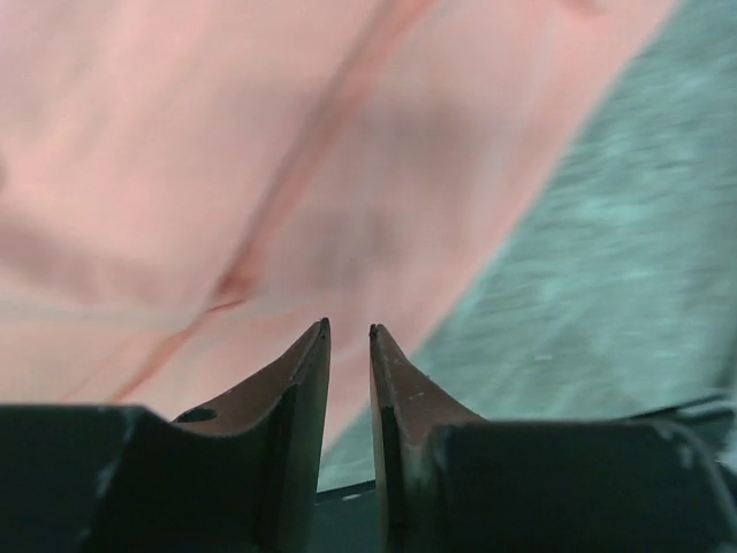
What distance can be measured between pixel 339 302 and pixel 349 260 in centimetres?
2.2

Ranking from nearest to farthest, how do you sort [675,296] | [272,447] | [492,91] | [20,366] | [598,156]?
[272,447], [20,366], [492,91], [598,156], [675,296]

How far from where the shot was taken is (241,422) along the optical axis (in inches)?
2.75

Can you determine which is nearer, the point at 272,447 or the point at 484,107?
the point at 272,447

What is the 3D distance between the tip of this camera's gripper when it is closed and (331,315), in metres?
0.072

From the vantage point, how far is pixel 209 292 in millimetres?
193

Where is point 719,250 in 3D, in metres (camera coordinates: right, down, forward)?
(0.253, -0.021, 0.320)

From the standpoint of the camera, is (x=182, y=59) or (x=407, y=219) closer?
(x=182, y=59)

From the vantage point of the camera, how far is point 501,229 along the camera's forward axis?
0.783 feet

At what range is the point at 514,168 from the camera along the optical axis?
8.90 inches

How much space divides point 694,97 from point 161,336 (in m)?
0.309

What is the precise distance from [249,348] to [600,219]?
21.1cm

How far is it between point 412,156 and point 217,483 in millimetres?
176

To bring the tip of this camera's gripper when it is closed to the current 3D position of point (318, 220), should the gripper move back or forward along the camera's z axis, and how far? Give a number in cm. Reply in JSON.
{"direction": "forward", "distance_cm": 4.9}

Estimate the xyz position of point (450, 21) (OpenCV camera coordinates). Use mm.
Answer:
(35, -107, 185)

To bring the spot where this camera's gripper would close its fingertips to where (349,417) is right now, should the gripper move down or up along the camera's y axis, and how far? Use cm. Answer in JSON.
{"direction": "down", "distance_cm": 5.9}

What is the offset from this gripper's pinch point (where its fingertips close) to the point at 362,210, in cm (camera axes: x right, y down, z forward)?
(0.4, -4.9, 5.5)

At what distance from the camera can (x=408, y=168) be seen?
204mm

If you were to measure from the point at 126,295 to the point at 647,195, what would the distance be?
0.944 feet

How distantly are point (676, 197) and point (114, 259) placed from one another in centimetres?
31.5

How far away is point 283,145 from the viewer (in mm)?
180

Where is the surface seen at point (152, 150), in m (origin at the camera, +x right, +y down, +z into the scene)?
(-0.078, -0.047, 0.164)

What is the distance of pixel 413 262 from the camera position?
0.226m

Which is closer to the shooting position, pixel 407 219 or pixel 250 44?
pixel 250 44

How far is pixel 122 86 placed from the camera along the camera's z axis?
15.3 centimetres

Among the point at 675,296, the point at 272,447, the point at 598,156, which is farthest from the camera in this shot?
the point at 675,296

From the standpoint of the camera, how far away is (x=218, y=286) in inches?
7.62
